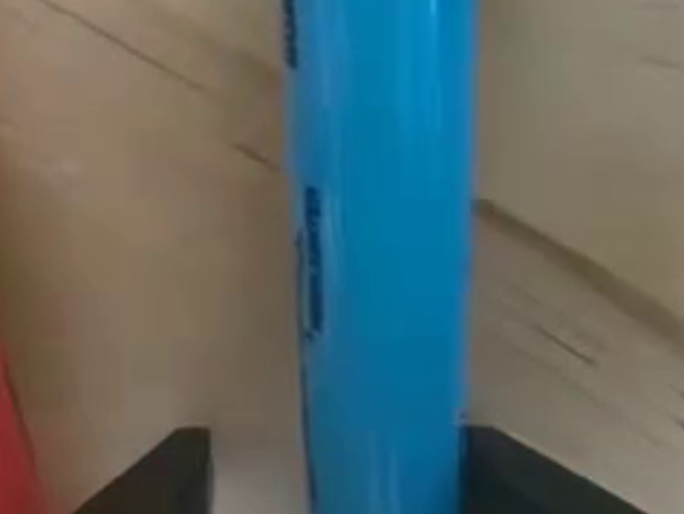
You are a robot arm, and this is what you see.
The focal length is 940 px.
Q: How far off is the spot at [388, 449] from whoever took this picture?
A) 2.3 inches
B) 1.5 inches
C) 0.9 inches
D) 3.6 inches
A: D
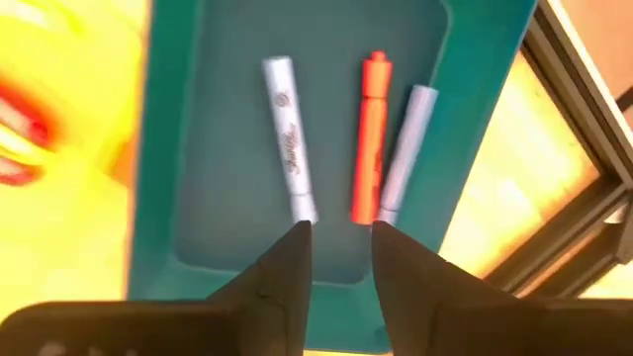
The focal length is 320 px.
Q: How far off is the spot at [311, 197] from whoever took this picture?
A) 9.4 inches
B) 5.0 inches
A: A
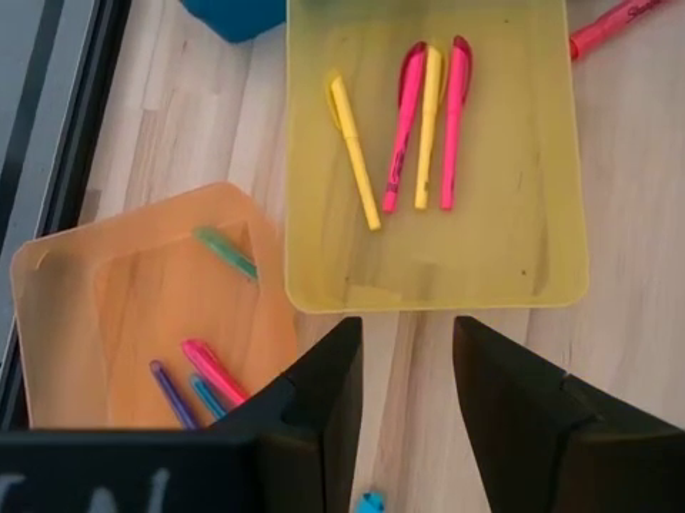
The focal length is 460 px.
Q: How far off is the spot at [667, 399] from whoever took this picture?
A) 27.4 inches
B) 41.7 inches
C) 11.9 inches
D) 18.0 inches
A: C
